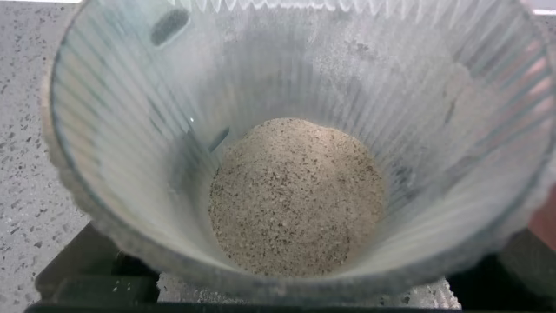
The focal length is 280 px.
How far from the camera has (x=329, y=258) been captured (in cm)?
12.8

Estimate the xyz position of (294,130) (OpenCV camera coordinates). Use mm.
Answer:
(12, -14, 163)

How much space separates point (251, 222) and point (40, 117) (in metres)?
0.15

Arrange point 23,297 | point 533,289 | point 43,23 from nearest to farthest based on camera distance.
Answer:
point 533,289 → point 23,297 → point 43,23

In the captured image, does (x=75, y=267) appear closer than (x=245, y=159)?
Yes

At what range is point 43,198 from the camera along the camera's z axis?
5.93 inches

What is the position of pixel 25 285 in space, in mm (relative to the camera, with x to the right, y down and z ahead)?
(-115, 60, 129)

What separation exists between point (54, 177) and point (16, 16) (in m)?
0.17

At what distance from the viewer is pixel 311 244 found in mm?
131

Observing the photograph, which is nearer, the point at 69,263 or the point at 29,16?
the point at 69,263

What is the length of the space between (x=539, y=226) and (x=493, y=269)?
9.6cm

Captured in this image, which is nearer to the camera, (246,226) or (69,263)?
(69,263)

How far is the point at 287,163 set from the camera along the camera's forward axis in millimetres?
152

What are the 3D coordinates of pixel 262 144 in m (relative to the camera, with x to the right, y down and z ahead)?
(-0.006, -0.006, 0.159)

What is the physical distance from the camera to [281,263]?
128 mm

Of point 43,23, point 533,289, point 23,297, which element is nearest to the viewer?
point 533,289

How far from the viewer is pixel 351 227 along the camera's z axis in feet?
0.44

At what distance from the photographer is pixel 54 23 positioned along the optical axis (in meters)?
0.22

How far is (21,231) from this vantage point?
5.59 inches

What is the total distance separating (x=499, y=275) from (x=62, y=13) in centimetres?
31.7

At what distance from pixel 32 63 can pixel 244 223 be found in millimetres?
200

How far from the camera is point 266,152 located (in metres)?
0.16

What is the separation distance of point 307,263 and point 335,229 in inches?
0.85
